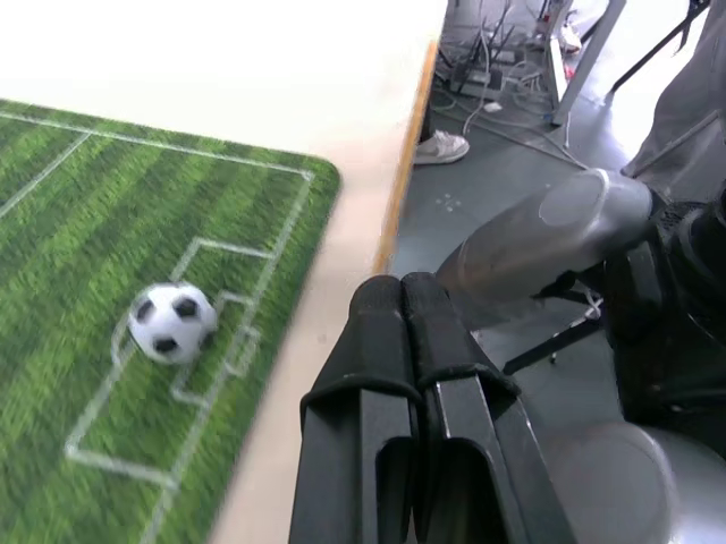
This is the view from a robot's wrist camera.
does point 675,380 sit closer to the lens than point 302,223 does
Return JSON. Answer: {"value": false}
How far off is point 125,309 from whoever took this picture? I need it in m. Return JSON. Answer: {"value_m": 0.148}
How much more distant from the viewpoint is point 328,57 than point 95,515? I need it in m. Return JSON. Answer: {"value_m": 0.155}
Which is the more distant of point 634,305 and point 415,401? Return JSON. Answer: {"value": "point 634,305"}
